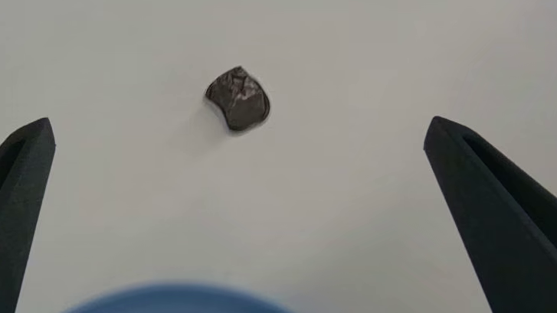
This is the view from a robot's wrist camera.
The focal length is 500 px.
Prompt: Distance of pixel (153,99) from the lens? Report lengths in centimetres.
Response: 27.3 centimetres.

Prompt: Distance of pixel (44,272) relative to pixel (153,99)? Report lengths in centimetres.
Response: 10.9 centimetres.

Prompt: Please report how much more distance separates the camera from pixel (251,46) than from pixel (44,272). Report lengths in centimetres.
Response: 5.8 centimetres.

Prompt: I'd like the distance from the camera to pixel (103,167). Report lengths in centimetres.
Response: 25.6 centimetres.

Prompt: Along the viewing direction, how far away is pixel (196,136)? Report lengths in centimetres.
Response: 26.8 centimetres.

